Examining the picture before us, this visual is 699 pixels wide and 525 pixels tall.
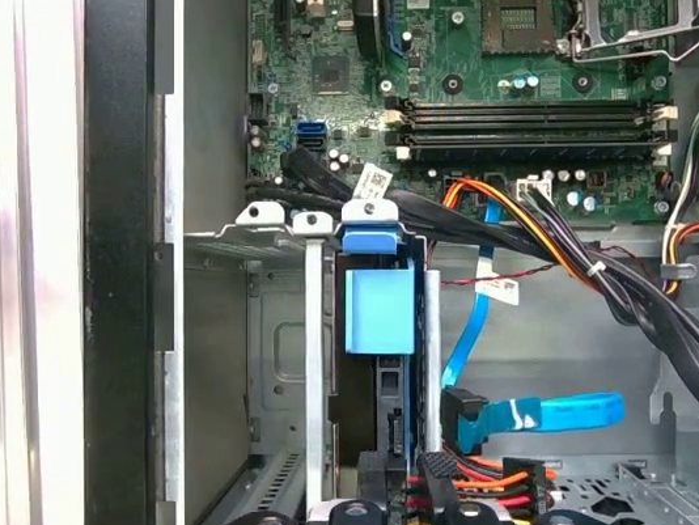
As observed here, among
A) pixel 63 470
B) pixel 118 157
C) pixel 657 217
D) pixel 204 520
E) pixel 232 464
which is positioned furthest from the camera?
pixel 63 470

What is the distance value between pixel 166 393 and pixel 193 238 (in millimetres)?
51

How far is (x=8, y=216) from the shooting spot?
34.1cm

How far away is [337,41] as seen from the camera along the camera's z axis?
30.9 cm

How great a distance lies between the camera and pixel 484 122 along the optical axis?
291 millimetres

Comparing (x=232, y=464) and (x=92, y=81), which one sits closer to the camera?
(x=92, y=81)

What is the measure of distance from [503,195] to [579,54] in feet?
0.36

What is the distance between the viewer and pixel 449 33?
0.30 meters

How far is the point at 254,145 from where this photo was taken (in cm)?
30.2

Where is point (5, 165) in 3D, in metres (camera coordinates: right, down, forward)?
(-0.222, -0.062, 0.343)

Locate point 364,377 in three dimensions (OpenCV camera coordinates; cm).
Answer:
(0.5, 3.7, 16.5)

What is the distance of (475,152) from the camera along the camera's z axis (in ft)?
0.90

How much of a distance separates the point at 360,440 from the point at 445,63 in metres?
0.23

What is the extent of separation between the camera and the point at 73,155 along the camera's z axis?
0.34 m

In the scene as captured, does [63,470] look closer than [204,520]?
No

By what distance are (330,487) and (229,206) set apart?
154 millimetres

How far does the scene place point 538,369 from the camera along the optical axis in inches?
12.18
